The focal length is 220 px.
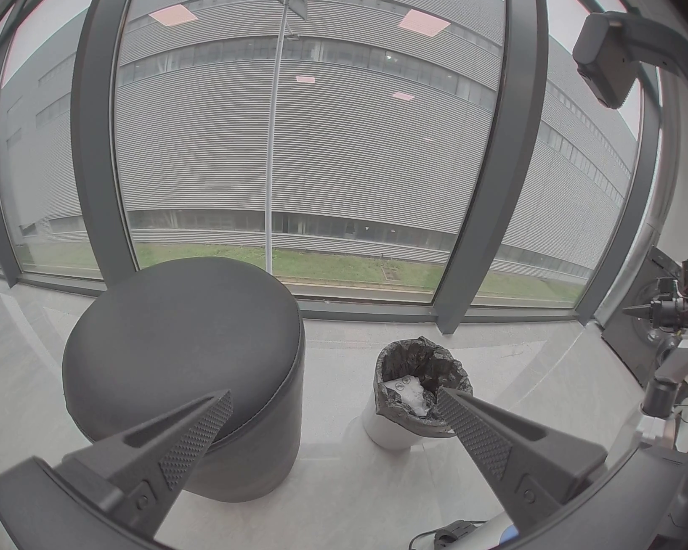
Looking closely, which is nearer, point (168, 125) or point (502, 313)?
point (168, 125)

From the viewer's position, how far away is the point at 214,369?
6.32 inches

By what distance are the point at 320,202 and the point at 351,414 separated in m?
0.691

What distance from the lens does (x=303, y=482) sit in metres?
0.387

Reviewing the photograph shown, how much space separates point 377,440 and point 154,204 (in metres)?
1.092

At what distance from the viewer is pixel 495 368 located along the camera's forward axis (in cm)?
78.2

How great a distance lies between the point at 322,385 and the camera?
64.0cm

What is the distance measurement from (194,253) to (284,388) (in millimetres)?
829

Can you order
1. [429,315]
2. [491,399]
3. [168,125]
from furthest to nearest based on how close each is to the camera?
[429,315], [491,399], [168,125]

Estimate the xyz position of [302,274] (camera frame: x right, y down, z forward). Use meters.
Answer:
(-0.168, -0.003, 0.883)

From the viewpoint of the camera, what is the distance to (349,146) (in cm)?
65.3

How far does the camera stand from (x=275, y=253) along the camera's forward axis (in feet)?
2.784

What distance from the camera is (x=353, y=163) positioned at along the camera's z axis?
0.683 meters

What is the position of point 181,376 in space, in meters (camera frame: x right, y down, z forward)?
(-0.138, 0.086, 0.146)

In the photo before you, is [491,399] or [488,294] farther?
[488,294]

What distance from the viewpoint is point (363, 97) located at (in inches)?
22.62

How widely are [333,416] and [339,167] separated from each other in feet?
2.546

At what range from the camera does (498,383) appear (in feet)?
2.340

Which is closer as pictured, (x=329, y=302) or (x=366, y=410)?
(x=366, y=410)

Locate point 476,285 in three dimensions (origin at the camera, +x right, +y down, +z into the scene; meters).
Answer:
(0.525, 0.039, 0.797)

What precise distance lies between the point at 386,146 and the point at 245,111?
0.469m

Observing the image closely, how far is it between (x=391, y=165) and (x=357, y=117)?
19.2 cm

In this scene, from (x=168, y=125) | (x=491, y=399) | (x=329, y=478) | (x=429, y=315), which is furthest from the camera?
(x=429, y=315)
